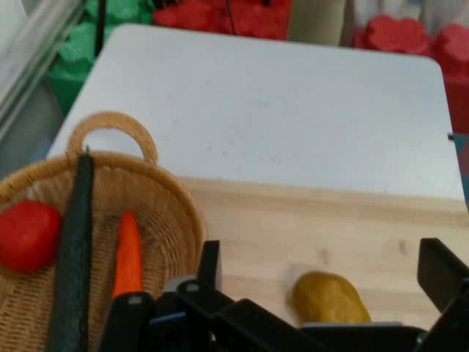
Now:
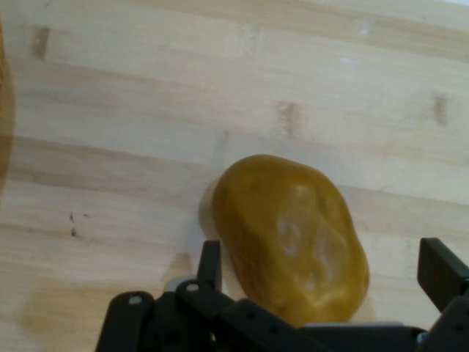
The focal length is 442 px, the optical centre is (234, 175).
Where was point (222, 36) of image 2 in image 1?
[286, 218]
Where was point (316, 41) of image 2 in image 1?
[333, 217]
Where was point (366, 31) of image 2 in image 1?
[357, 210]
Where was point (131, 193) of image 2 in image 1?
[251, 296]
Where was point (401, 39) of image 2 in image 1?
[376, 213]
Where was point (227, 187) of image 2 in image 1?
[299, 286]
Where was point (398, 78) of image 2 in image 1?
[378, 233]
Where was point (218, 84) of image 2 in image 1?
[287, 241]
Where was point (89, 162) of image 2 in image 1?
[230, 282]
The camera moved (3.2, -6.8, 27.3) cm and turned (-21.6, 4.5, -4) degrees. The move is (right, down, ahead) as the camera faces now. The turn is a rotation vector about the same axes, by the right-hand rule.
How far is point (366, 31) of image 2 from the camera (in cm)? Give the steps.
Match in image 1: (357, 210)
Lens distortion: small
Without the rotation = (357, 210) rotated by (21.6, -4.5, 4) degrees = (327, 48)
Shift in x = 327 - 366 = -39 px
Pixels from centre = 327 - 234 = 93 px
Depth = (focal length * move right - pixels from centre * move ahead) / shift = (442 * 3.2 - 93 * 27.3) / (-39) = (1414.4 - 2538.9) / (-39) = -1124.5 / (-39) = 28.8 cm
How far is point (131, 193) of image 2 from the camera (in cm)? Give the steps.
Match in image 1: (251, 296)
Lens distortion: small
Without the rotation = (251, 296) rotated by (21.6, -4.5, 4) degrees = (213, 126)
Shift in x = 213 - 131 = 82 px
Pixels from centre = 213 - 234 = -21 px
Depth = (focal length * move right - pixels from centre * move ahead) / shift = (442 * 3.2 - (-21) * 27.3) / 82 = (1414.4 - (-573.3)) / 82 = 1987.7 / 82 = 24.2 cm
